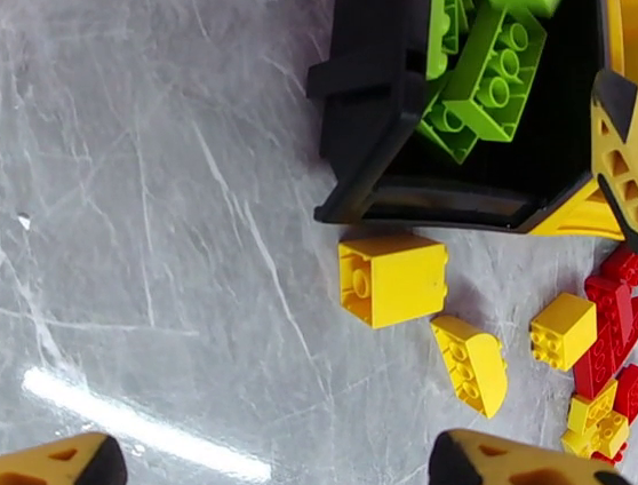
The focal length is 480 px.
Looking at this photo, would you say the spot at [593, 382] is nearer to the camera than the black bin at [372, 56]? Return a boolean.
false
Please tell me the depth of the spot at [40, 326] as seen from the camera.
6.8 inches
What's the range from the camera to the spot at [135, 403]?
7.7 inches
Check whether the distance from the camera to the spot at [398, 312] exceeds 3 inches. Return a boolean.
true
